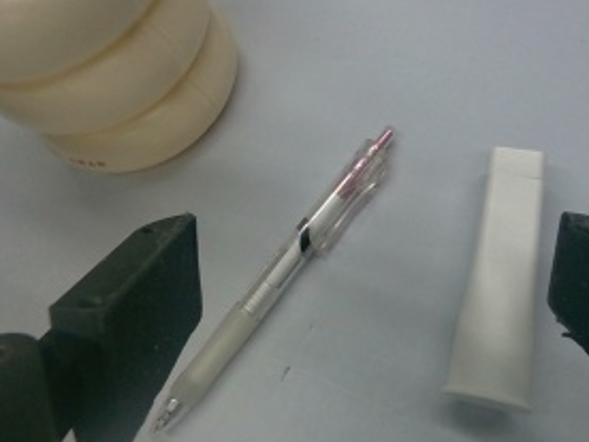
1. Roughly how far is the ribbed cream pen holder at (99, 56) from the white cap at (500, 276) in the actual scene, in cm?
It comes to 15.5cm.
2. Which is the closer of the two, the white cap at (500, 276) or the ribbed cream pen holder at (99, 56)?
That's the white cap.
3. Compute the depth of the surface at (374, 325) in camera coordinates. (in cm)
16.9cm.
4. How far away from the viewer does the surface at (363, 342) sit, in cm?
I'd say 16.8cm.
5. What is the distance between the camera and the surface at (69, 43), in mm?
The surface at (69, 43) sits about 153mm away.
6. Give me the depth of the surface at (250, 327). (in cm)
About 17.9cm.
